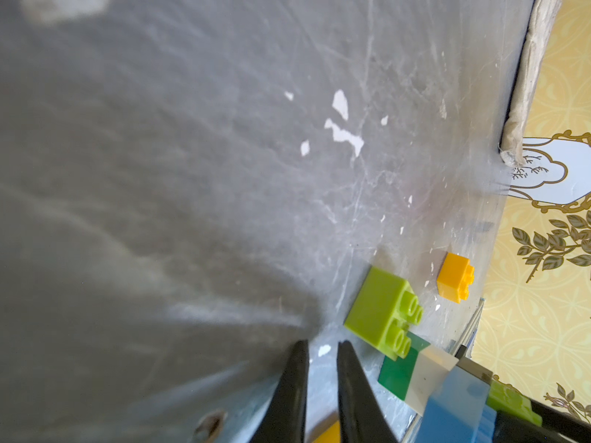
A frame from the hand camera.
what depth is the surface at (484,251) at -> 410 millimeters
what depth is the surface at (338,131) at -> 84 millimeters
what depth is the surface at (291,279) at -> 85 millimeters
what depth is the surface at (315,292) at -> 96 millimeters
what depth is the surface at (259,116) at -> 63 millimeters
